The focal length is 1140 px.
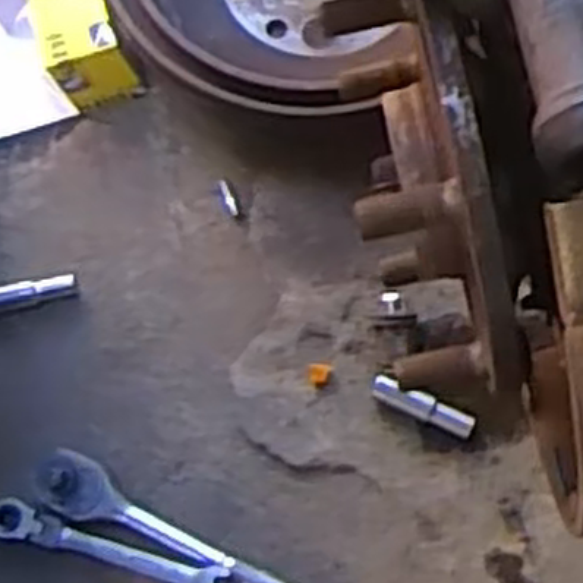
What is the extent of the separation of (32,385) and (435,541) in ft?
0.870

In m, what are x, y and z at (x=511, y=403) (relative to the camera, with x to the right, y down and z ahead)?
(0.133, 0.068, 0.683)

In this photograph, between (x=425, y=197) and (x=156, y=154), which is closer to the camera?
(x=425, y=197)

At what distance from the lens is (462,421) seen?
67.9 cm

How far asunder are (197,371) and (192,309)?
0.039 meters

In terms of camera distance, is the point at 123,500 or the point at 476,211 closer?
the point at 476,211

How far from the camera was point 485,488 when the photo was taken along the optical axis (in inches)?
26.64

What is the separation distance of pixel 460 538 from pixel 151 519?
182 mm

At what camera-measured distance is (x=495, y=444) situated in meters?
0.680

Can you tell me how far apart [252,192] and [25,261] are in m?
0.149

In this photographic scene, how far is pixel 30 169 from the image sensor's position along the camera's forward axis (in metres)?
0.758

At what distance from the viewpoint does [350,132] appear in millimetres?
735

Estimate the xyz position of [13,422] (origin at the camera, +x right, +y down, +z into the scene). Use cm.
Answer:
(-16.9, 8.0, 72.1)

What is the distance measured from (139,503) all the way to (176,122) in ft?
0.797

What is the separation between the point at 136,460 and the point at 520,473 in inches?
9.09

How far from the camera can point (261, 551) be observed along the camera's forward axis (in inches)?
26.78

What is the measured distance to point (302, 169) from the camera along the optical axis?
0.740 meters

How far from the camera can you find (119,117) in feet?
2.483

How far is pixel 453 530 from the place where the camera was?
67.4cm

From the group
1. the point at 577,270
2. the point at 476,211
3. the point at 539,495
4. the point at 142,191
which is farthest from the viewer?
the point at 142,191

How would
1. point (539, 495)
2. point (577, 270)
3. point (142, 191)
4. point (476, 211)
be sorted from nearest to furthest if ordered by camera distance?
point (577, 270), point (476, 211), point (539, 495), point (142, 191)

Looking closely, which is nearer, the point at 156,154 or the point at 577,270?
the point at 577,270

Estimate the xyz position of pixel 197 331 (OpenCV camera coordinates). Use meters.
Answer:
(-0.058, 0.025, 0.721)
